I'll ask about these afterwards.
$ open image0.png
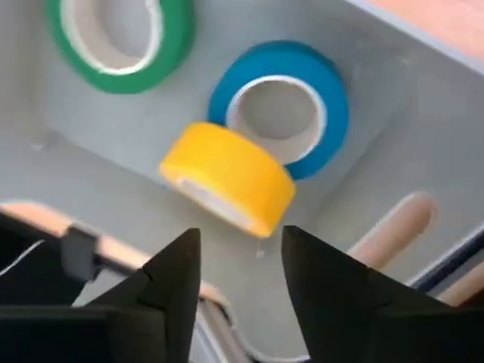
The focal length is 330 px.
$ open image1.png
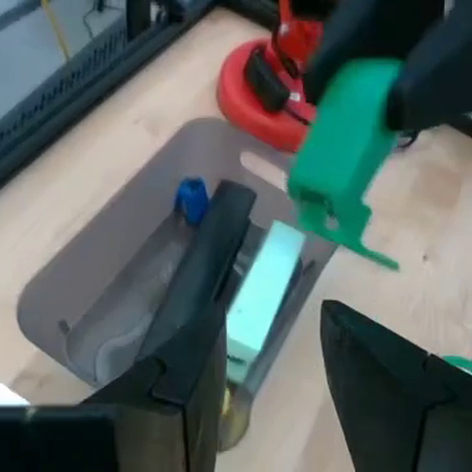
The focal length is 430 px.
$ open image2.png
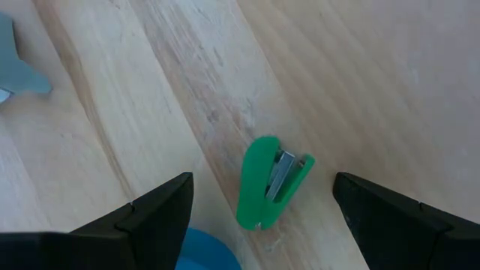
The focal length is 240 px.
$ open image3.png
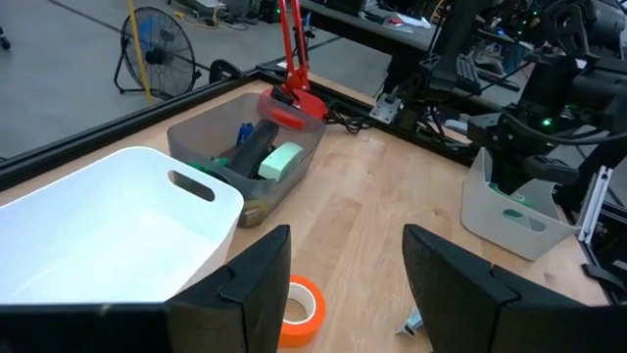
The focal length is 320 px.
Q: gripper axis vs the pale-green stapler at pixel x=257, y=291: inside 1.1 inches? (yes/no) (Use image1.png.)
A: no
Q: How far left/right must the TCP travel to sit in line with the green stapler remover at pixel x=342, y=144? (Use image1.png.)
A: Looks like 0.5 inches to the right.
